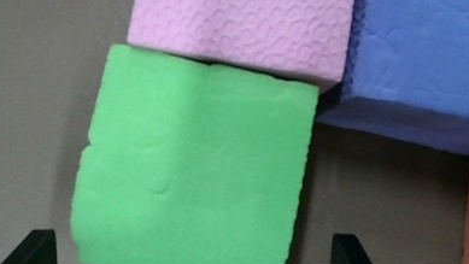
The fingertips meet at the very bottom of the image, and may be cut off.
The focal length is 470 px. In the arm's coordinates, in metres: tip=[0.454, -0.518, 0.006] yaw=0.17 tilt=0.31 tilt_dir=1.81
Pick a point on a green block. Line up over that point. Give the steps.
Green block: pixel (189, 179)
Going straight down, the gripper lands at: (195, 257)
Offset right in the image: about 0.002 m
Offset up in the image: about 0.026 m
Image right, in the arm's axes = (cos(yaw), sin(yaw)) = (cos(0.17), sin(0.17)) = (0.986, 0.169)
Image up, in the arm's axes = (-sin(yaw), cos(yaw)) = (-0.169, 0.986)
Move = offset right * image right + offset up * image up = 0.002 * (0.986, 0.169) + 0.026 * (-0.169, 0.986) = (-0.002, 0.026) m
Target = tip + move = (0.454, -0.518) + (-0.002, 0.026) = (0.452, -0.492) m
Length of the move = sqrt((-0.002)^2 + 0.026^2) = 0.026 m
Already lined up (within 0.02 m)? 0.026 >= 0.02, so no
